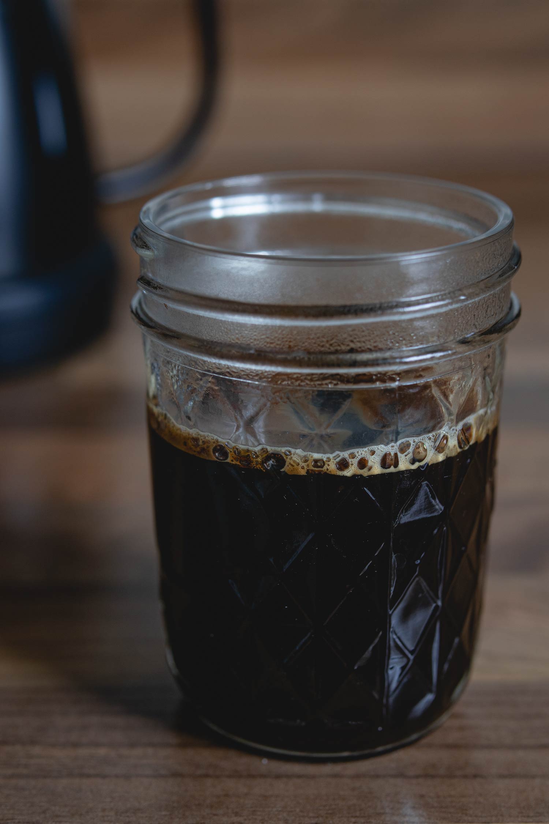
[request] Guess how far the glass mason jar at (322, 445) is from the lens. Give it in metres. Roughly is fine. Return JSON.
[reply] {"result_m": 0.24}
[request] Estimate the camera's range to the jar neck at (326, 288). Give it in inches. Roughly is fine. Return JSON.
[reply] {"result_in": 10}
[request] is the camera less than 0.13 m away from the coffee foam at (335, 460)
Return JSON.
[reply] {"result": false}
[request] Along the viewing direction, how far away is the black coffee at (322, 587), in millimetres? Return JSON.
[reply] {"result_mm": 244}
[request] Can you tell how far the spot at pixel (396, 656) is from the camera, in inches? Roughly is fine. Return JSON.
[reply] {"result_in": 10}
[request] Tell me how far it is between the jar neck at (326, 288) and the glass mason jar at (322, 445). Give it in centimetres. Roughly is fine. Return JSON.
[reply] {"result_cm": 3}
